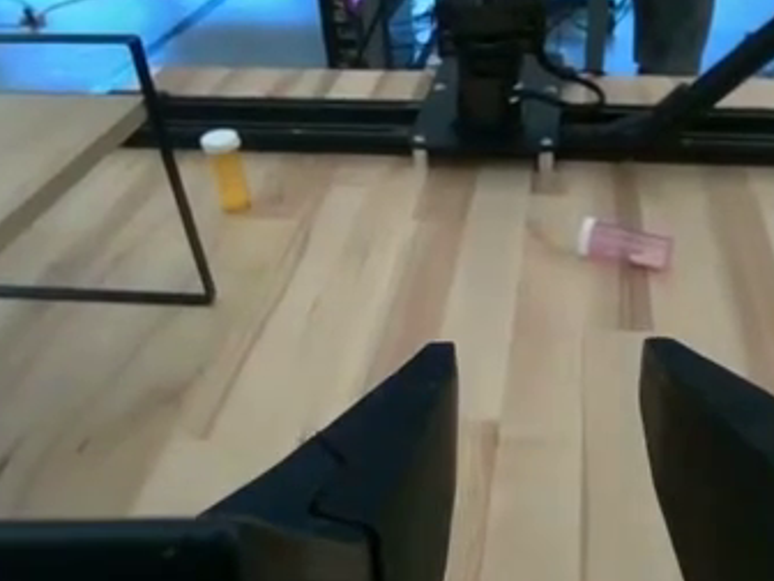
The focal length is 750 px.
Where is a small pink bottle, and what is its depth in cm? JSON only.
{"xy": [613, 240], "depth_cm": 51.7}
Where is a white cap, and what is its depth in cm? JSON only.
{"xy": [219, 141], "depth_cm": 55.6}
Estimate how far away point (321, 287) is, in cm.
50.8
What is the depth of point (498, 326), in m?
0.469
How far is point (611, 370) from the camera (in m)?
0.435
